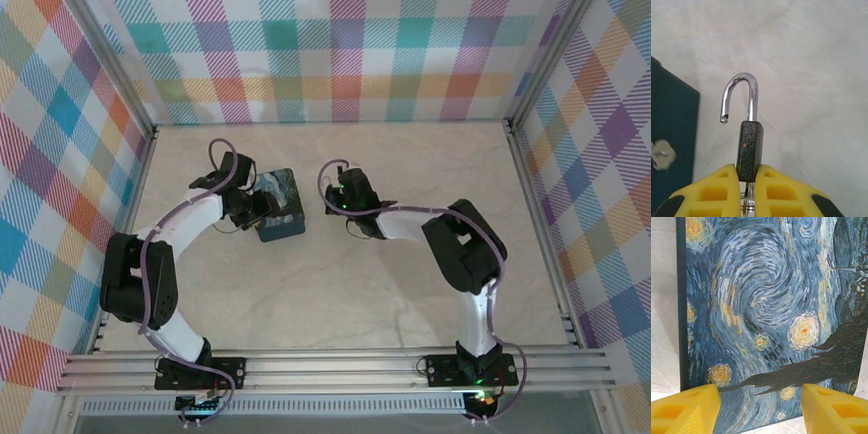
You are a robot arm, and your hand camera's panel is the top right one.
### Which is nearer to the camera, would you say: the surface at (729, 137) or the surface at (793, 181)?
The surface at (793, 181) is closer to the camera.

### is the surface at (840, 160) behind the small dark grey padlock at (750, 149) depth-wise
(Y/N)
Y

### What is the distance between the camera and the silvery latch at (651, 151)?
12.6 centimeters or so.

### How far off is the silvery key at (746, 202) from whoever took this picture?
9.2 centimeters from the camera.

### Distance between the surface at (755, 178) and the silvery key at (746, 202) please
I get 2.1 centimeters.

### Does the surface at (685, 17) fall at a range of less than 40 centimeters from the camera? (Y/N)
Y

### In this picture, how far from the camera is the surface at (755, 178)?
Roughly 8.1 centimeters.

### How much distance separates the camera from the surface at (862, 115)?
The camera is 13.8 centimeters from the surface at (862, 115).

